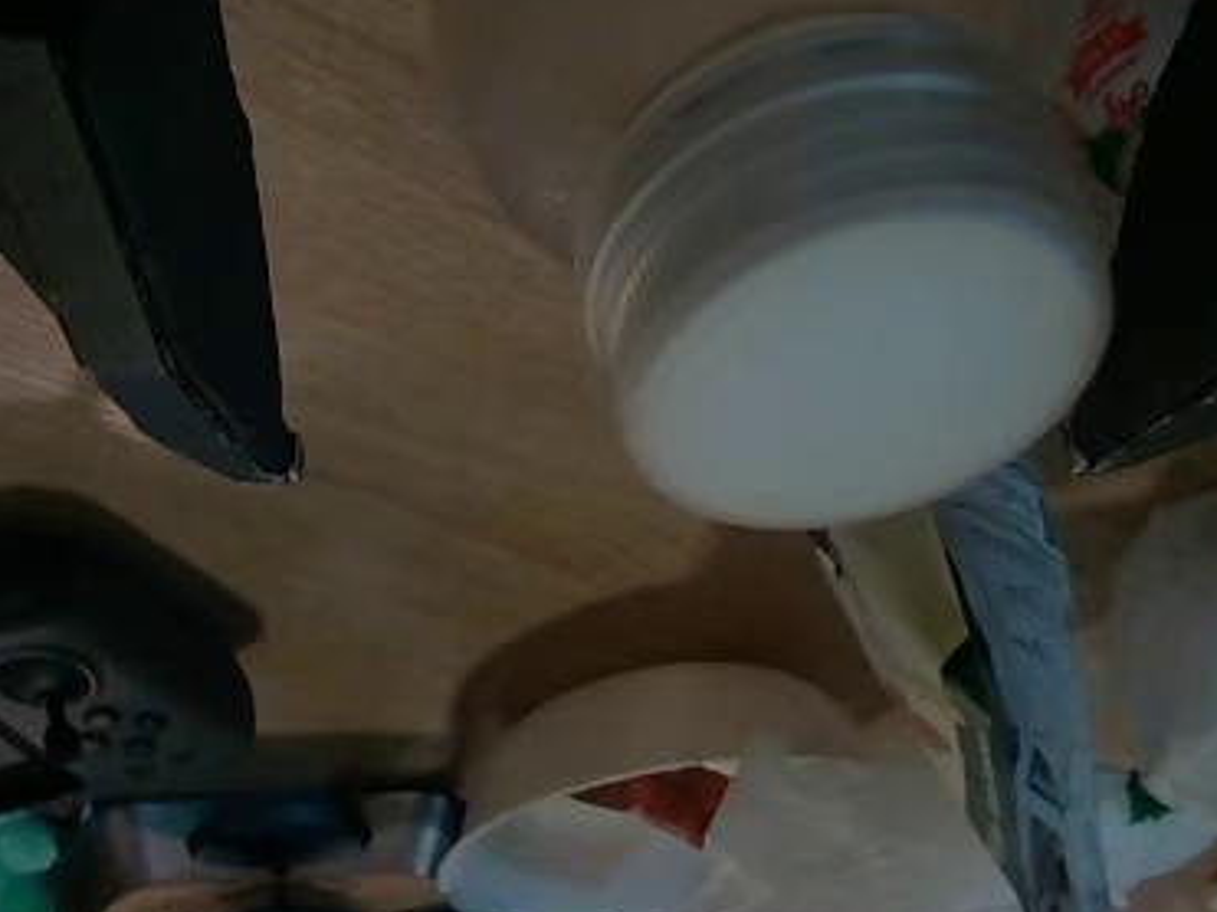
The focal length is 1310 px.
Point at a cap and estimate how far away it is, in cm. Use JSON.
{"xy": [851, 287], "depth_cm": 7.7}
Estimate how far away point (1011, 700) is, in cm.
20.8
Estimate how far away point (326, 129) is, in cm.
21.3
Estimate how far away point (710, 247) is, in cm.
7.7
